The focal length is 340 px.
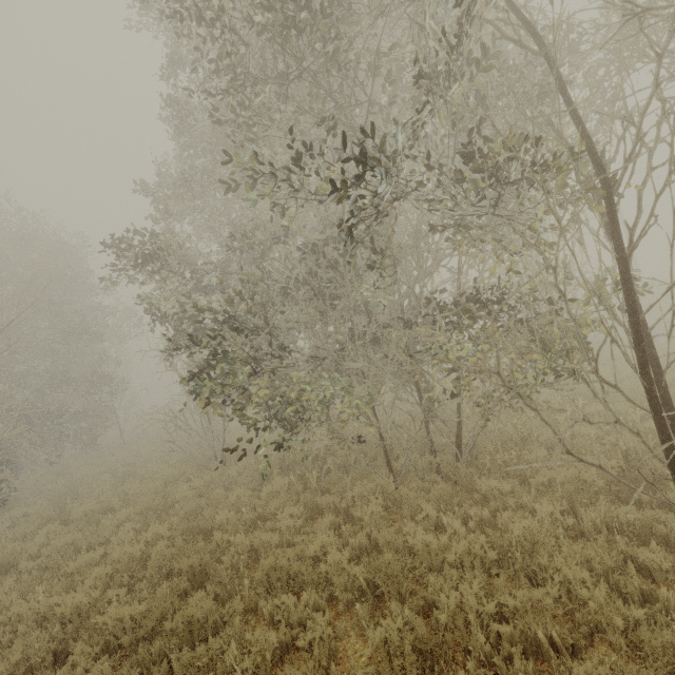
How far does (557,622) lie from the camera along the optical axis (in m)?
3.56

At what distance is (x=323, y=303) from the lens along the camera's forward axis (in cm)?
833

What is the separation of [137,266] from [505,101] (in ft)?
31.2

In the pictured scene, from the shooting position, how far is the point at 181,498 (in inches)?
378

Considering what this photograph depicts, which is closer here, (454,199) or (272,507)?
(454,199)

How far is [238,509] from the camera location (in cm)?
812

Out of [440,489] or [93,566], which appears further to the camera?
[93,566]

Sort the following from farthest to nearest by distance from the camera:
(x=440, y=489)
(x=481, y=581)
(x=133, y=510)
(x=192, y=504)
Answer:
(x=133, y=510), (x=192, y=504), (x=440, y=489), (x=481, y=581)

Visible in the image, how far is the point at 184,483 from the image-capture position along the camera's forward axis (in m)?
10.5

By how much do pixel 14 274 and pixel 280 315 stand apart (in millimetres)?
21705

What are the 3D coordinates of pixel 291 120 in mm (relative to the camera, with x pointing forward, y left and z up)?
(7012, 953, 4503)

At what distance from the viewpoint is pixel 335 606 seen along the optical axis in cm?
478

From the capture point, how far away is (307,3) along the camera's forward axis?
483 centimetres

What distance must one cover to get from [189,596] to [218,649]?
50.6 inches

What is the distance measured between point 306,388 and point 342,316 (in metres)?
2.76

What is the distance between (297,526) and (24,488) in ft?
53.6

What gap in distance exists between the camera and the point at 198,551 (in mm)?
6148

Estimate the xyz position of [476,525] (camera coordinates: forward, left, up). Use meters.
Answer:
(5.52, -2.27, -3.08)

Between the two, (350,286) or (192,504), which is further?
(192,504)

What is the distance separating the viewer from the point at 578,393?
380 inches

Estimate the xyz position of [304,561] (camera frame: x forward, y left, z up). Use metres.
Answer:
(5.62, 0.55, -3.73)

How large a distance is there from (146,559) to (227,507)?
1915 millimetres

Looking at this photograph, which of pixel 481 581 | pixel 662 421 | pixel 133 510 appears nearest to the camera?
pixel 662 421
